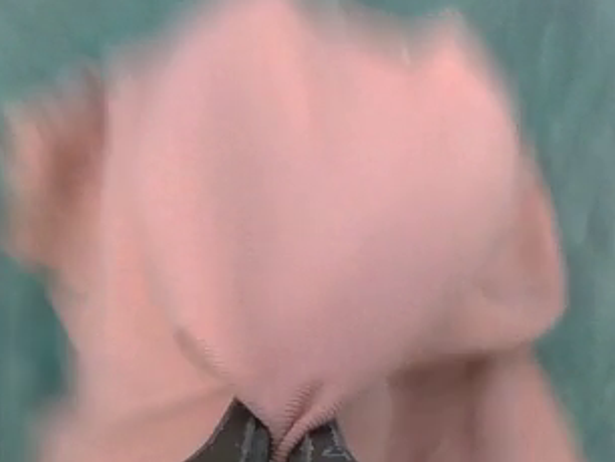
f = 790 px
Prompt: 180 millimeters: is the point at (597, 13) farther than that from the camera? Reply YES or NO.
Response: YES

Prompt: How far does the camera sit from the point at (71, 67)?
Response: 338 millimeters

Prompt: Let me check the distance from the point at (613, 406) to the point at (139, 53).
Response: 254 millimeters

